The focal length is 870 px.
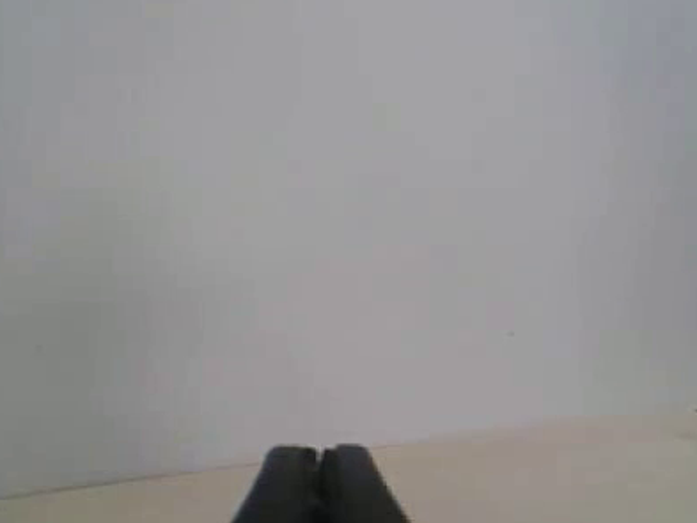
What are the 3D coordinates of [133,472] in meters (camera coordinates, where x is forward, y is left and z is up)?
(0.698, 0.173, -0.170)

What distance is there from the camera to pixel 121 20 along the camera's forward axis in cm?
60.0

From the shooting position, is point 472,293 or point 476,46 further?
point 472,293

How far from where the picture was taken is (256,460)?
2.315ft

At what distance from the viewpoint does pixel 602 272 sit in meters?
0.695

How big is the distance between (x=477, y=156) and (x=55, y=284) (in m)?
0.329

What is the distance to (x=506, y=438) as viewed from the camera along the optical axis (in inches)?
26.52

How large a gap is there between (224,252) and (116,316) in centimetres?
9.6

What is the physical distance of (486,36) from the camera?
633 mm

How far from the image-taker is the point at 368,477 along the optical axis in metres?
0.103

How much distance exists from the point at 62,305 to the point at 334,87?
260 mm

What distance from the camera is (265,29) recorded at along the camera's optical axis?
2.011 ft

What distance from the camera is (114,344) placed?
66.5 centimetres

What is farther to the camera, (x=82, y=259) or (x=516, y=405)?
(x=516, y=405)

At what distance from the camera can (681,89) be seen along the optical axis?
66.1 centimetres

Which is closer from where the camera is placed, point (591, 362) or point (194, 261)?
point (194, 261)

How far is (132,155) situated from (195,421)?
8.54 inches

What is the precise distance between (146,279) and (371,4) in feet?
0.850

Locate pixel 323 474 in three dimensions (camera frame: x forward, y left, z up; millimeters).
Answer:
(106, 3, -26)

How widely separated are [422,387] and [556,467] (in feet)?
0.427

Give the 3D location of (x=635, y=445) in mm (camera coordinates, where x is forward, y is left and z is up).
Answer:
(629, -203, -130)
